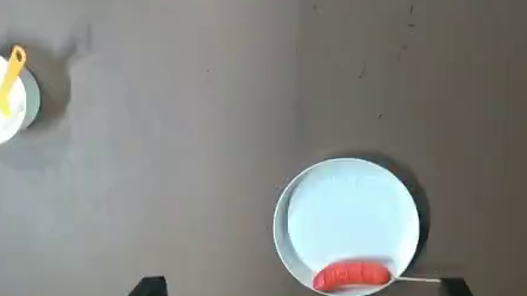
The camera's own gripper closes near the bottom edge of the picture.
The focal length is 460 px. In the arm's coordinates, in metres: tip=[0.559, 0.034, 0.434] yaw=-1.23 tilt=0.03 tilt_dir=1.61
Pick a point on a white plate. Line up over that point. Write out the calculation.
White plate: pixel (345, 208)
Going straight down, the gripper lands at: (336, 127)
Error right in the image ≈ 0.011 m
Error up in the image ≈ -0.105 m
Image right, in the arm's axes = (cos(yaw), sin(yaw)) = (cos(-1.23), sin(-1.23)) = (0.334, -0.942)
Image up, in the arm's axes = (-sin(yaw), cos(yaw)) = (0.942, 0.334)
Move = error right × image right + error up × image up = 0.011 × (0.334, -0.942) + (-0.105) × (0.942, 0.334) = (-0.095, -0.045) m
New position = tip + move = (0.559, 0.034) + (-0.095, -0.045) = (0.464, -0.011) m
Length of the move = √((-0.095)² + (-0.045)²) = 0.105 m
Already lined up (within 0.02 m)? 0.105 ≥ 0.02, so no
